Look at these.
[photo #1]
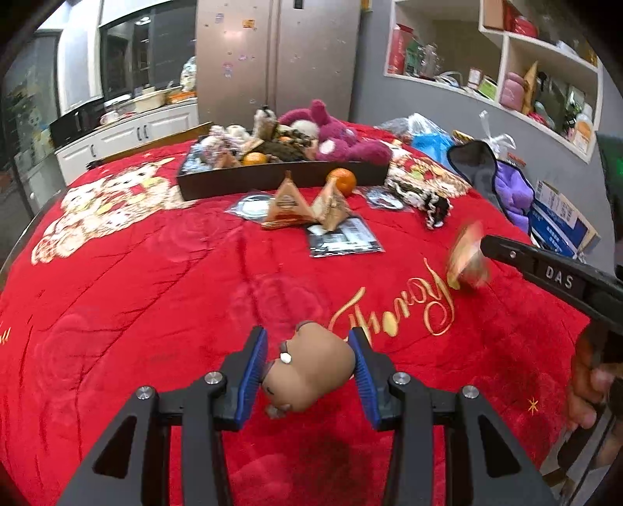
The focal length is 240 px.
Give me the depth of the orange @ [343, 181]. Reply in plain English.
11.6 inches from the camera.
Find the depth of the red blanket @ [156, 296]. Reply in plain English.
It's roughly 7.0 inches from the lens.
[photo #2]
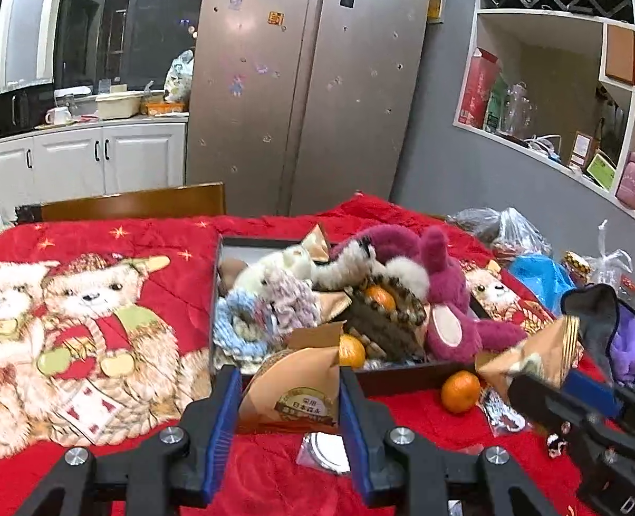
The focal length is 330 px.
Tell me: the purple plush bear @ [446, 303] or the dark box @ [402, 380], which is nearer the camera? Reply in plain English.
Pretty sure it's the dark box.
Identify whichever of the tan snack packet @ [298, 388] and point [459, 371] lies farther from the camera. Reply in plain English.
Point [459, 371] is more distant.
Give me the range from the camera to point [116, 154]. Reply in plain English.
Estimated at 53.3 inches.
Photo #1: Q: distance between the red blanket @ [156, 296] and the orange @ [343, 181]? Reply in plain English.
My estimate is 10.0 inches.
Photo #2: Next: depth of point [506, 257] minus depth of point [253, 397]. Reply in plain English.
About 19.0 inches further away.
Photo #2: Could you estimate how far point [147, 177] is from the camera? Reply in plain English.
Estimated at 58.1 inches.
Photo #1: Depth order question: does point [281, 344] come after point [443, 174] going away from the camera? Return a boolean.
False
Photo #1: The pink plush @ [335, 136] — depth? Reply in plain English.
It's about 13.4 inches away.
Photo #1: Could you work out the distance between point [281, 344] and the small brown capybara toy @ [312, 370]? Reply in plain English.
Roughly 0.7 inches.
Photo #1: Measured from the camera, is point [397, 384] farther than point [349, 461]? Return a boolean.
False
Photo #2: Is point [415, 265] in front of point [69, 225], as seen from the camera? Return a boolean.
True
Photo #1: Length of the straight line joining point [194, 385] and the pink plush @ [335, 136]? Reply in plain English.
My estimate is 14.9 inches.
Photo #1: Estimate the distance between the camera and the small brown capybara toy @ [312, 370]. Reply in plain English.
Depth: 3.4 inches.
